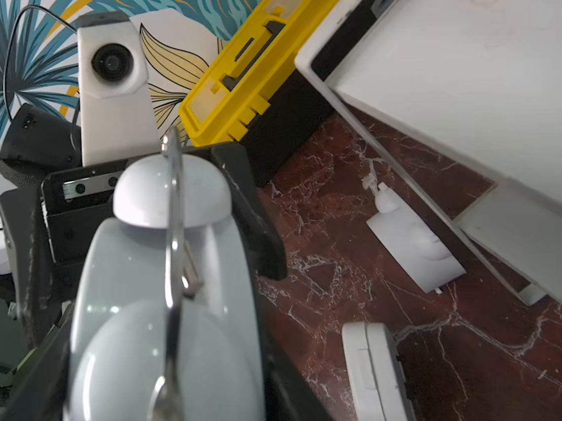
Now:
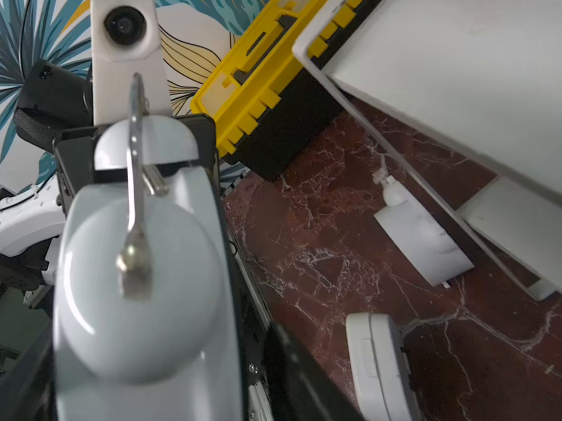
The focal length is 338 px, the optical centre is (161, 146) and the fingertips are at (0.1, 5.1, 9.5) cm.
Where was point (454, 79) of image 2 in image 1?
[472, 95]
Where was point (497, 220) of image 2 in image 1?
[494, 229]
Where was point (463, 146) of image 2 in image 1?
[480, 164]
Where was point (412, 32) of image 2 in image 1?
[420, 44]
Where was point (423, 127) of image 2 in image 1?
[431, 142]
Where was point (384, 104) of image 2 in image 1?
[396, 120]
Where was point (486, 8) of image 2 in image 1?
[500, 21]
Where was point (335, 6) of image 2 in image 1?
[339, 18]
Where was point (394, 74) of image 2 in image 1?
[403, 87]
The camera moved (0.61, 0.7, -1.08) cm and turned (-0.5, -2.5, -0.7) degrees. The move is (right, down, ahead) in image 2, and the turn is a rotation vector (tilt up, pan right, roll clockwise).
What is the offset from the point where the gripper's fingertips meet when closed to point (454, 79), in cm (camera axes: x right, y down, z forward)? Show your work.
In image 1: (472, 95)
Lens distortion: small
Without the rotation = (472, 95) rotated by (0.5, 2.5, 0.7) degrees = (502, 94)
Shift in x = 502 - 454 = 48 px
Pixels from centre = 502 - 161 = 341 px
Depth = (focal length · move right - pixels from centre · move ahead) / shift = (338 · 0.61 - 341 · (-1.08)) / 48 = (206.18 - (-368.28)) / 48 = 574.46 / 48 = 12.0 cm
Right of the camera ≈ 10.4 cm
Down from the camera ≈ -2.2 cm
Offset = (right, down, depth) - fingertips = (10.4, -2.2, 12.0) - (0.1, 5.1, 9.5) = (10.3, -7.3, 2.5) cm
Between the fingers? no
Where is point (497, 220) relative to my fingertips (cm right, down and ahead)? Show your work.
In image 1: (494, 229)
Lens distortion: small
Without the rotation = (494, 229) rotated by (0.5, 2.5, 0.7) degrees = (522, 234)
Shift in x = 522 - 497 = 25 px
Pixels from centre = 522 - 161 = 361 px
Depth = (focal length · move right - pixels from centre · move ahead) / shift = (338 · 0.61 - 361 · (-1.08)) / 25 = (206.18 - (-389.88)) / 25 = 596.06 / 25 = 23.8 cm
Right of the camera ≈ 23.7 cm
Down from the camera ≈ 4.9 cm
Offset = (right, down, depth) - fingertips = (23.7, 4.9, 23.8) - (0.1, 5.1, 9.5) = (23.6, -0.2, 14.3) cm
Between the fingers? no
